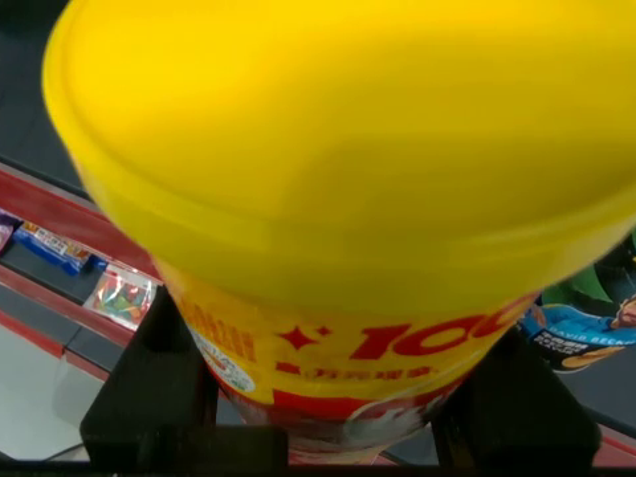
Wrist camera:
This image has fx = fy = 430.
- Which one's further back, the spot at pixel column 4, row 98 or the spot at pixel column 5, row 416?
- The spot at pixel column 5, row 416.
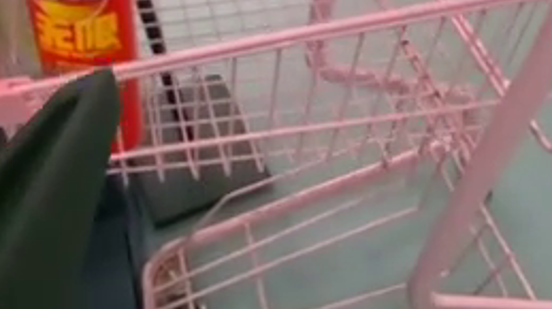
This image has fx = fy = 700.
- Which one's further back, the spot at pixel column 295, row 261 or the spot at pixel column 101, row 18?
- The spot at pixel column 295, row 261.
